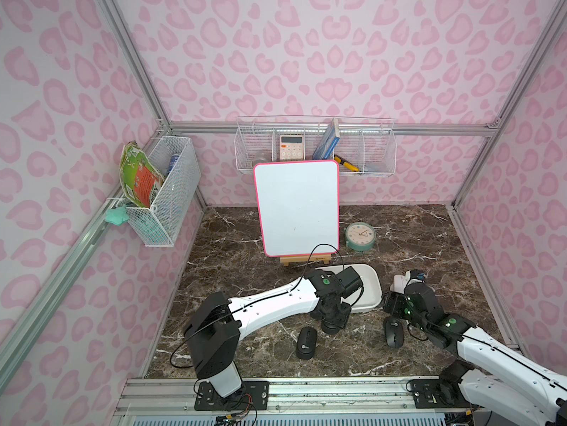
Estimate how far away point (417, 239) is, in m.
1.106
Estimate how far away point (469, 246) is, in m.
1.111
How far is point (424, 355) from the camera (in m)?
0.821
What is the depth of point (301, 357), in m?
0.812
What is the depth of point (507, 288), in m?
0.968
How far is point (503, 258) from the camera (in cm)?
98.7
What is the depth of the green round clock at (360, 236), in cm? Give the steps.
Real size ≈ 12.5 cm
Edge pixels: (360, 222), (360, 251)
Size in pixels = 251 - 222 = 29 px
Focal length ≈ 270 px
Depth = focal length * real size / size in pixels = 270 * 12.5 / 29 = 116.4 cm
